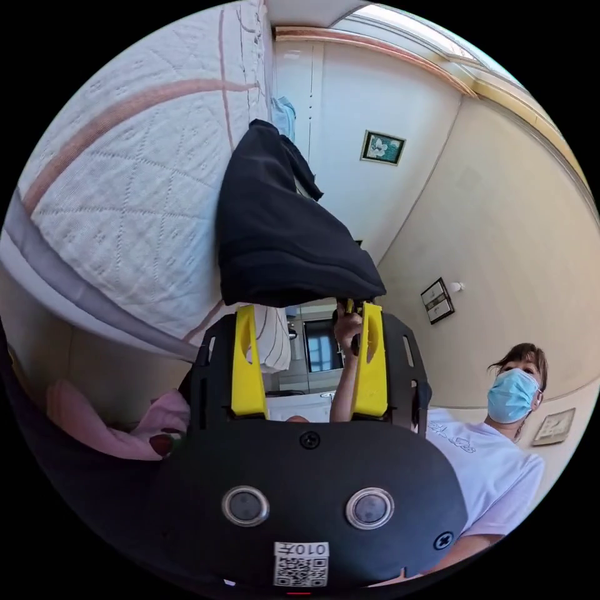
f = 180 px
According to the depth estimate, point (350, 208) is 3.2 m from the camera.
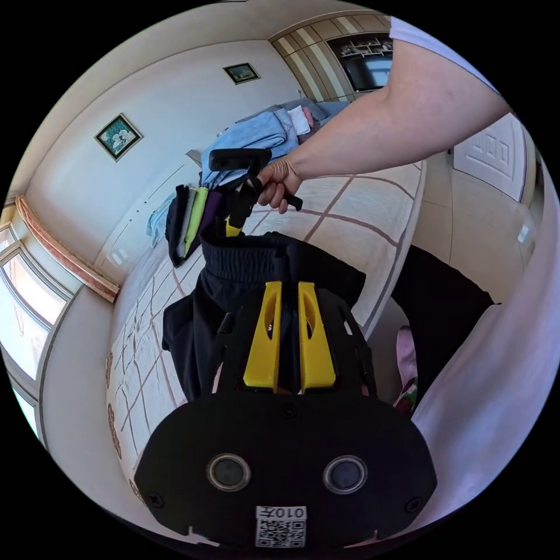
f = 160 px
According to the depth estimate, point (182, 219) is 0.7 m from the camera.
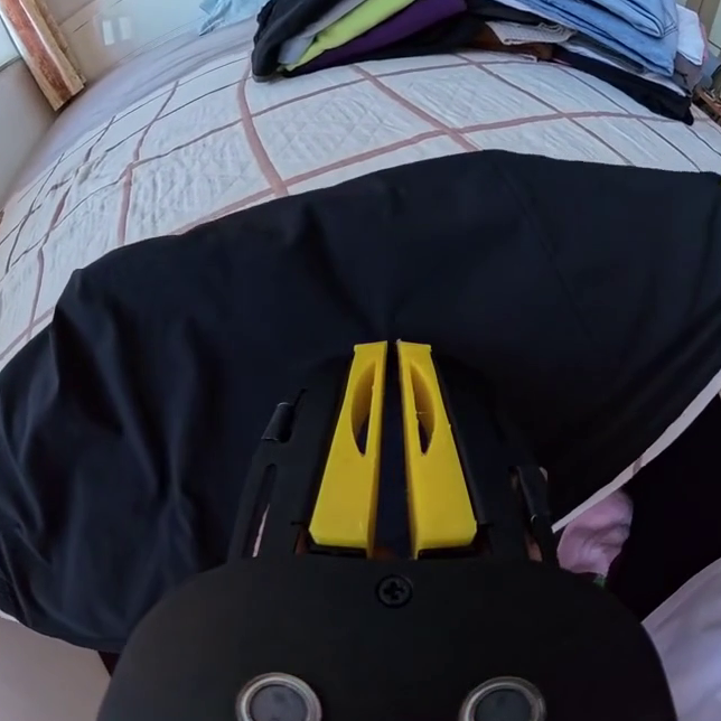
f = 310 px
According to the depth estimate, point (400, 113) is 0.4 m from the camera.
